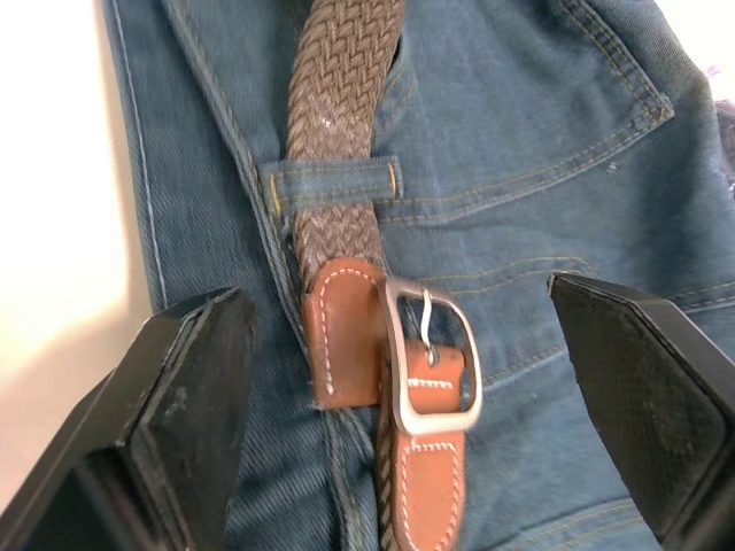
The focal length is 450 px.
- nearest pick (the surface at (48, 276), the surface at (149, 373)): the surface at (149, 373)
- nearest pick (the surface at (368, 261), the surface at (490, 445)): the surface at (368, 261)
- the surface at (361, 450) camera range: 11.2 centimeters
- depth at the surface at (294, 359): 11.4 centimeters
